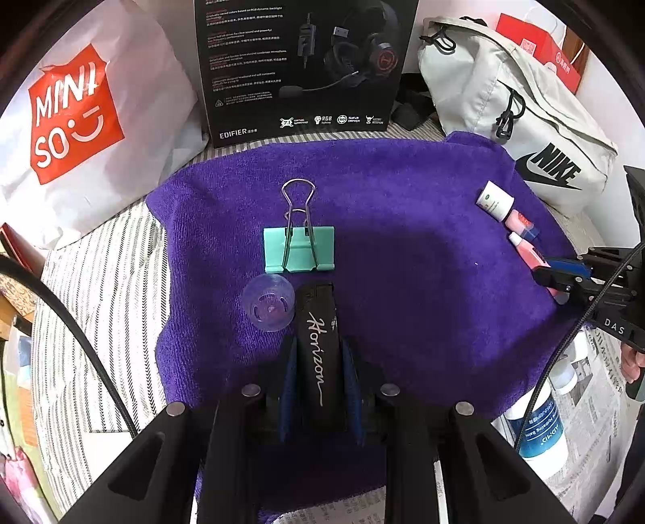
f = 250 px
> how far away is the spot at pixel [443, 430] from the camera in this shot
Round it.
From where the picture was taken, the spot at pixel [443, 430] is about 6 centimeters away.
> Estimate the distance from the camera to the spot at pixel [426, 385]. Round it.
The distance from the camera to the spot at pixel [426, 385] is 12 centimeters.
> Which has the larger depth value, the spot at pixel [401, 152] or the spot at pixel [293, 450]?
Of the spot at pixel [401, 152] and the spot at pixel [293, 450], the more distant from the viewpoint is the spot at pixel [401, 152].
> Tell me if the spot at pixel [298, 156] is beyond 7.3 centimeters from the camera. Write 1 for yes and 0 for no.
1
